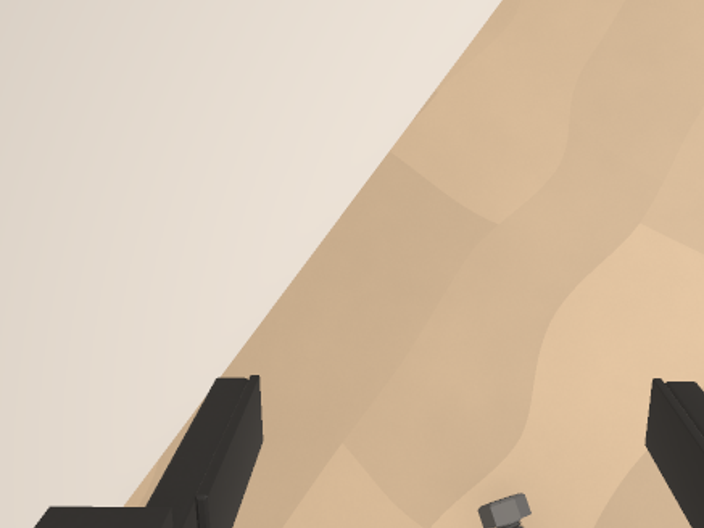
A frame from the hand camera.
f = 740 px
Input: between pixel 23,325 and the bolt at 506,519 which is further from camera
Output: pixel 23,325
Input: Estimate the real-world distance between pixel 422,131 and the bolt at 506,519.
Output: 0.129 metres
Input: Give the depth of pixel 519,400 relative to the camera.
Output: 0.224 metres
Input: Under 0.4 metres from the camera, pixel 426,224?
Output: yes
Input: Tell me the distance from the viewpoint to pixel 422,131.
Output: 0.255 metres
